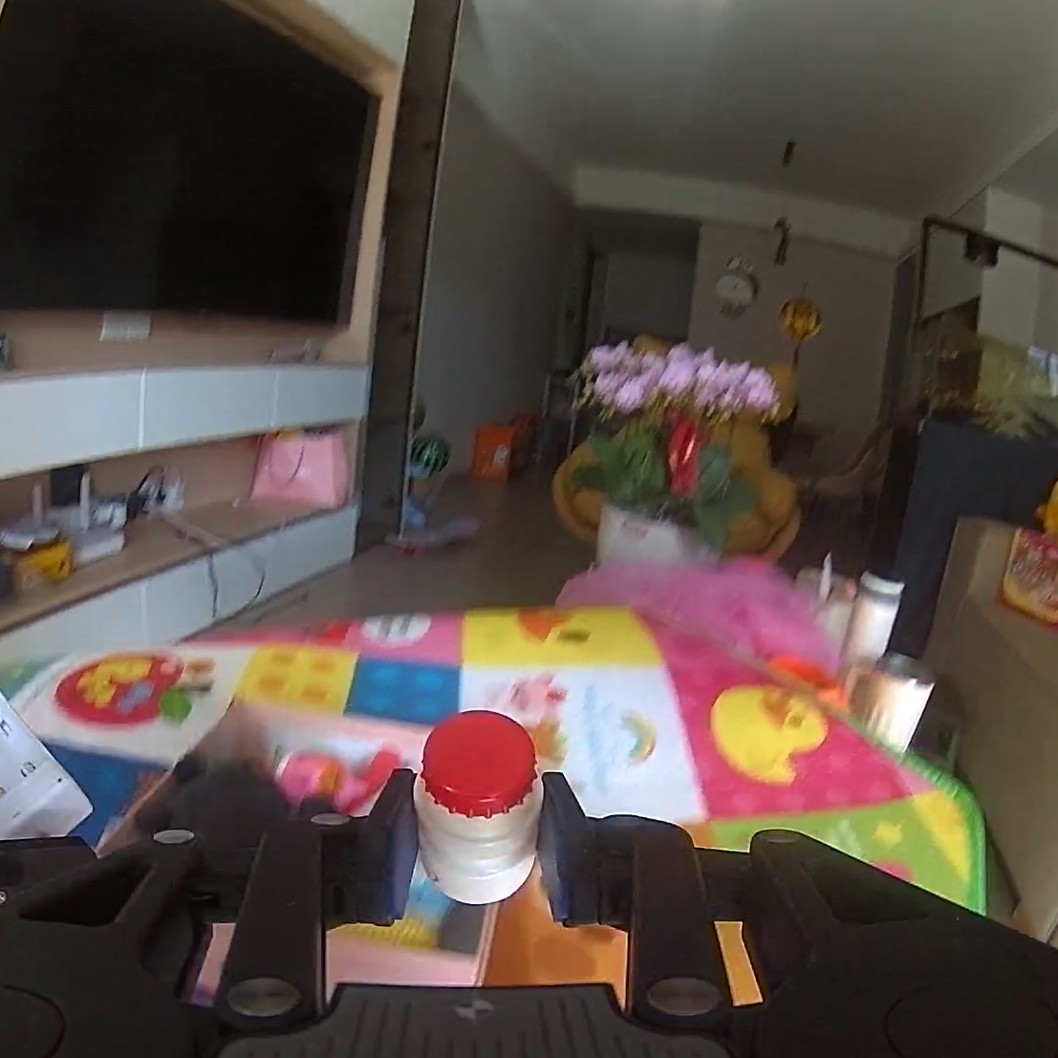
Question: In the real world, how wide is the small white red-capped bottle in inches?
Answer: 0.8 in.

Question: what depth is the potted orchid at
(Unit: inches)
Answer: 51.4 in.

